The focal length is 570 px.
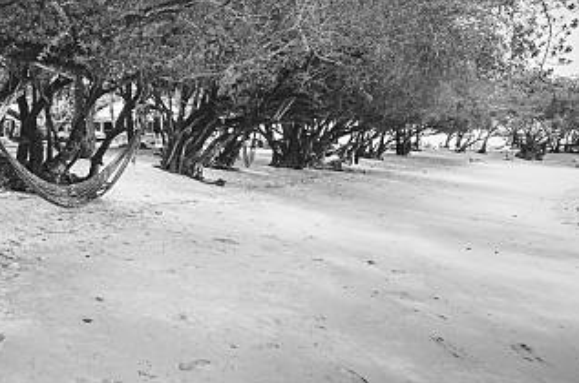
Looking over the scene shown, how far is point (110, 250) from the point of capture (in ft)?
23.8

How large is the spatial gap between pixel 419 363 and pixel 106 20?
4.81 metres

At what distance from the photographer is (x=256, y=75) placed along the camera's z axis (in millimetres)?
14018

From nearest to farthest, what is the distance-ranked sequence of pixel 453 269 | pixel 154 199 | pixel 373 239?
pixel 453 269 < pixel 373 239 < pixel 154 199

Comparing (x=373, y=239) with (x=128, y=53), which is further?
(x=373, y=239)

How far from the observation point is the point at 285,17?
386 inches

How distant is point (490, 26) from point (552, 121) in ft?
235

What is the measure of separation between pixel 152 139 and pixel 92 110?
87.2 feet

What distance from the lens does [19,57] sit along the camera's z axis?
5.92 metres

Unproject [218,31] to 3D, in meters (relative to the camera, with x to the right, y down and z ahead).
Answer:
(-1.15, -2.55, 8.88)

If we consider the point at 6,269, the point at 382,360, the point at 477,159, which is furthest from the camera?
the point at 477,159

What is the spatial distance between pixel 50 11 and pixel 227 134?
13.7 metres

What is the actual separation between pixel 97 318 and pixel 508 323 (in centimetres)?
417

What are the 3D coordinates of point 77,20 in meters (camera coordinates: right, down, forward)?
(-2.47, -2.00, 6.24)

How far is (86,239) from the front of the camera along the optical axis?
7.73 meters

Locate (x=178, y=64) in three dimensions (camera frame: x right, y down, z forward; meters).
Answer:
(-2.01, -2.29, 9.93)

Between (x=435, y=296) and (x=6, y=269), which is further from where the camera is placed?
(x=435, y=296)

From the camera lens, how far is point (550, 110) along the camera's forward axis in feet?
250

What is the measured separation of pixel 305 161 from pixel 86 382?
23217 mm

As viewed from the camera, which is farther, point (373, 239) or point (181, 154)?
point (181, 154)

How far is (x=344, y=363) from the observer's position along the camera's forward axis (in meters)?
4.68

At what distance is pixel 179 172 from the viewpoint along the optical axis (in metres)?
17.1

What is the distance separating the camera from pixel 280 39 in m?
11.1
